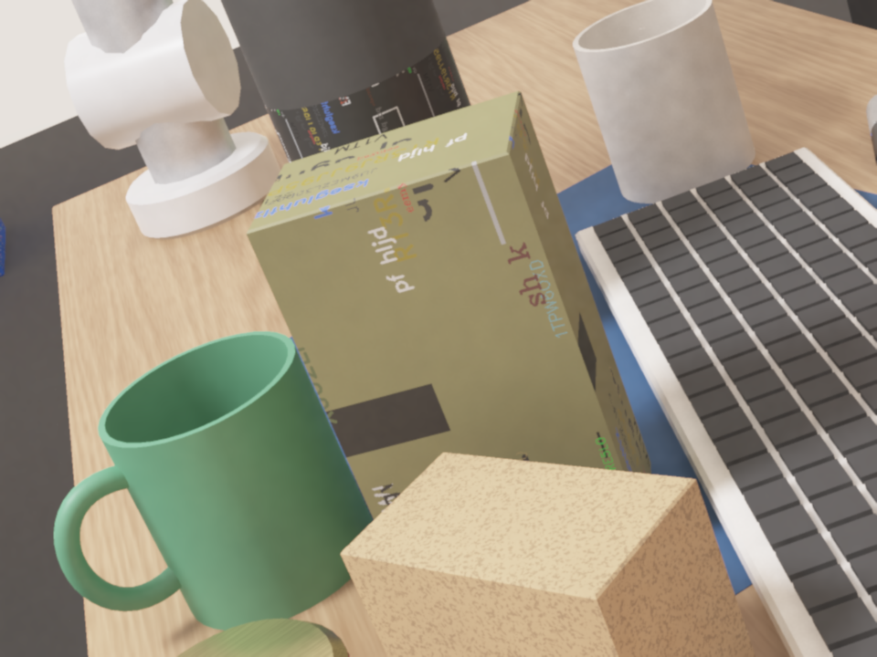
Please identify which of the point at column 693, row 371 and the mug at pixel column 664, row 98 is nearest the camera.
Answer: The point at column 693, row 371 is the nearer one.
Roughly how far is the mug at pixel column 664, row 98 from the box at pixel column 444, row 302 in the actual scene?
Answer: Approximately 33.7 cm.
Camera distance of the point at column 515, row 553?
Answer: Approximately 43.7 cm.
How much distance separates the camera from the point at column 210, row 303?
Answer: Roughly 94.8 cm from the viewpoint.
